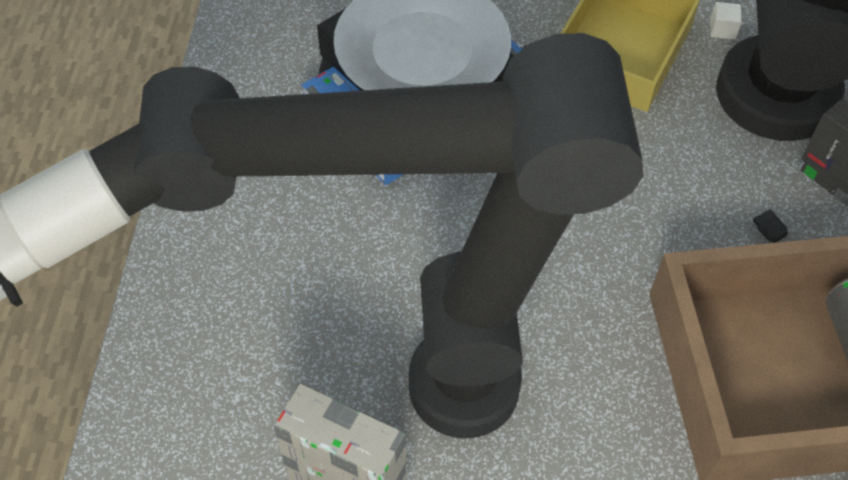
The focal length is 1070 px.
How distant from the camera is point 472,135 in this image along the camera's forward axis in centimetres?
68.4

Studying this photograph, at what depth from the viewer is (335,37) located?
1.113m

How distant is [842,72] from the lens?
107.8cm

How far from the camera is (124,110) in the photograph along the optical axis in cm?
218.4

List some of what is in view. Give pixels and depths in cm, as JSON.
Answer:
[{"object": "plug", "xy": [771, 226], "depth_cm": 108.5}]

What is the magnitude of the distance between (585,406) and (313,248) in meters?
0.314

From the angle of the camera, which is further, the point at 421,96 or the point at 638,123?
the point at 638,123

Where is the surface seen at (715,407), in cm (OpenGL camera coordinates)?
(24.8, -14.3, -90.8)

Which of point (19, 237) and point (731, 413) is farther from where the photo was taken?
point (731, 413)

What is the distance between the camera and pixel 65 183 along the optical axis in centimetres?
80.5

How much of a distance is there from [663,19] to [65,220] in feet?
2.484

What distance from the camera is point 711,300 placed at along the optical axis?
104.9 cm

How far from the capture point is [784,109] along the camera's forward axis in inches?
44.98

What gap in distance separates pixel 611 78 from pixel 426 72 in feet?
1.530

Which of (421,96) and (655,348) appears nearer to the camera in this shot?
(421,96)

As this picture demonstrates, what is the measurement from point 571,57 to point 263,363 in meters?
0.485

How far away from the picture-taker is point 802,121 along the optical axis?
44.70 inches

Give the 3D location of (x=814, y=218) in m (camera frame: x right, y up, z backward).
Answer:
(0.406, 0.022, -1.107)
